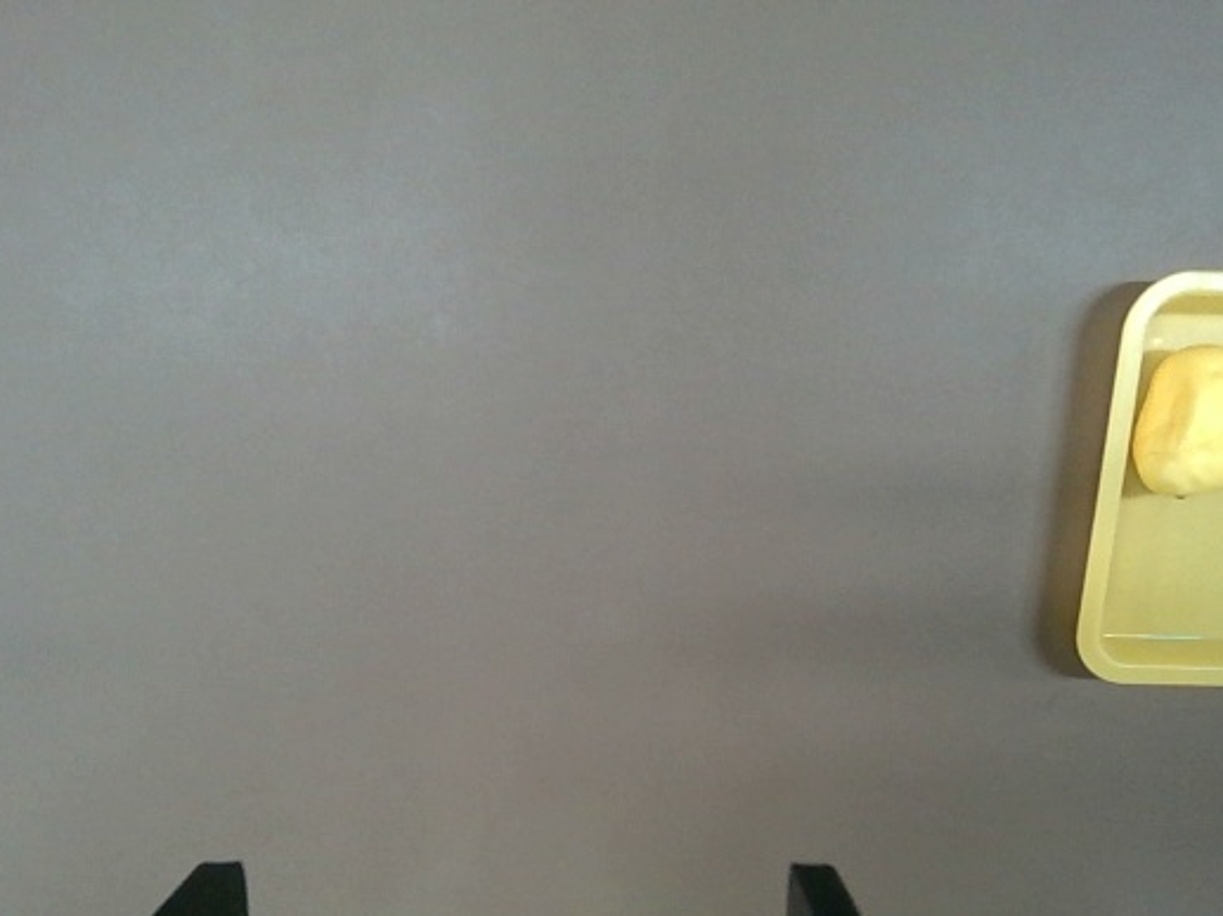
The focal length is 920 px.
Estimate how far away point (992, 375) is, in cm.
58.6
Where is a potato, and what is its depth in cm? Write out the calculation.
Pixel: (1198, 420)
Endpoints: (1174, 496), (1221, 347)
Apparent size = √((1221 − 1174)² + (496 − 347)²) = 156 px
Physical size ≈ 9.3 cm
Depth = focal length × physical size / apparent size = 920 × 9.3 / 156 = 54.8 cm
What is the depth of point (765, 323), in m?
0.585
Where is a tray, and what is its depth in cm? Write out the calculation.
Pixel: (1202, 592)
Endpoints: (1201, 273), (1201, 682)
Apparent size = 682 − 273 = 409 px
Physical size ≈ 26.4 cm
Depth = focal length × physical size / apparent size = 920 × 26.4 / 409 = 59.4 cm
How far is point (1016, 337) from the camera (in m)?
0.580
